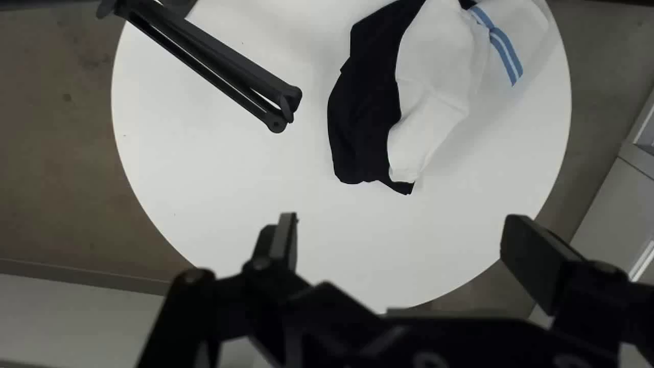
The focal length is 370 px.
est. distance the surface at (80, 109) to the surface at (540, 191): 1716 millimetres
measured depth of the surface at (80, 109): 1581 millimetres
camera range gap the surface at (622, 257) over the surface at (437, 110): 860 millimetres
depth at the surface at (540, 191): 769 millimetres
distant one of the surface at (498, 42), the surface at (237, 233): the surface at (237, 233)
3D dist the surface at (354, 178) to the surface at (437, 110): 231 millimetres
